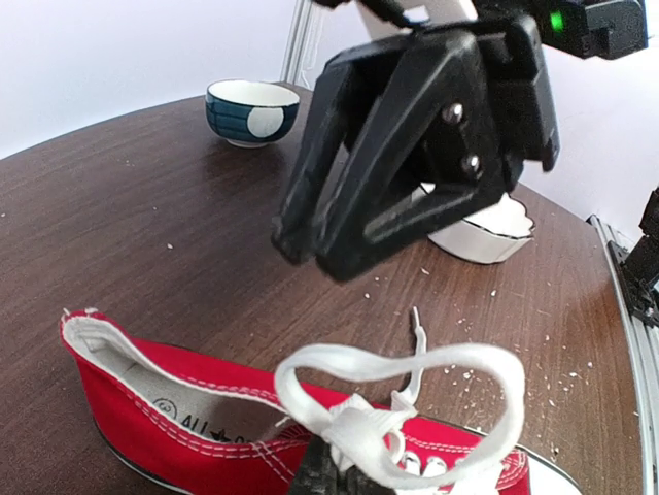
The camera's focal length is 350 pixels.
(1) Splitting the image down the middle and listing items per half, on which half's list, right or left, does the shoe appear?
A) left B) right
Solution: A)
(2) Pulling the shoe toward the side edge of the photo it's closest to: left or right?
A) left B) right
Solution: A)
